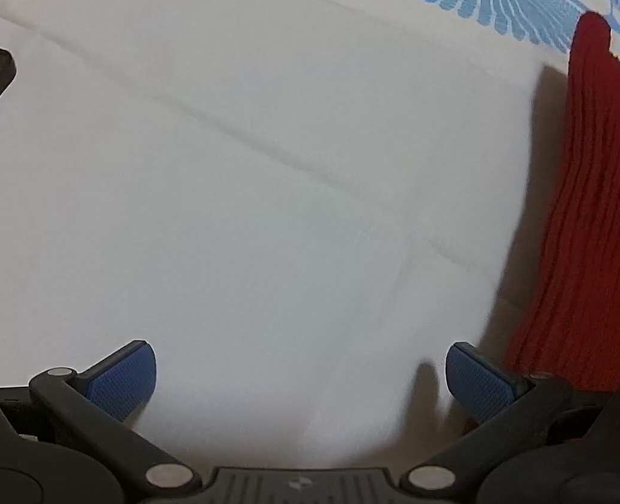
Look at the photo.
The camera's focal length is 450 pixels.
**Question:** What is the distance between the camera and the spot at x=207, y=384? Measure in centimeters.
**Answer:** around 16.0 cm

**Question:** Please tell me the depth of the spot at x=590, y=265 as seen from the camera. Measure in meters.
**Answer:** around 0.167 m

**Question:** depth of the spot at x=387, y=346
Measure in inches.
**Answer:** around 7.0 in

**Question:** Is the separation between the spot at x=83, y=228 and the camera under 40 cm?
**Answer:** yes

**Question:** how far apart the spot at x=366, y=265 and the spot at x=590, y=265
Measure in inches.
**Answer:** around 3.9 in

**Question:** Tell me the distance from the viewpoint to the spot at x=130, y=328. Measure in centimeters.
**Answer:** around 16.4 cm

